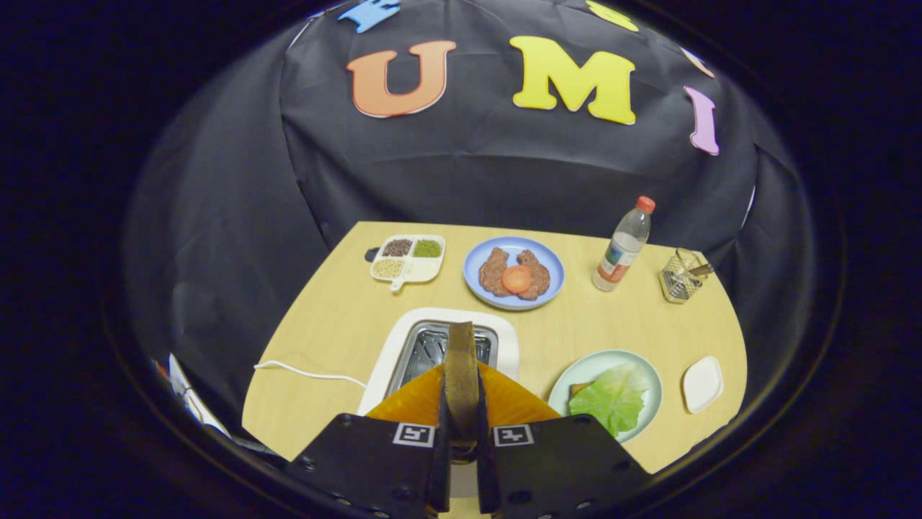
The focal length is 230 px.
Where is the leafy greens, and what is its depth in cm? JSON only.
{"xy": [612, 396], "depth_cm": 22.9}
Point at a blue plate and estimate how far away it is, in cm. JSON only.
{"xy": [479, 252], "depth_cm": 50.4}
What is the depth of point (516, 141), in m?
0.54
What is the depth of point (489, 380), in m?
0.11
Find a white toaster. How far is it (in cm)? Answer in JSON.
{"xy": [504, 339], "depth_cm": 19.3}
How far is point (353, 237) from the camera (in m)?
0.60
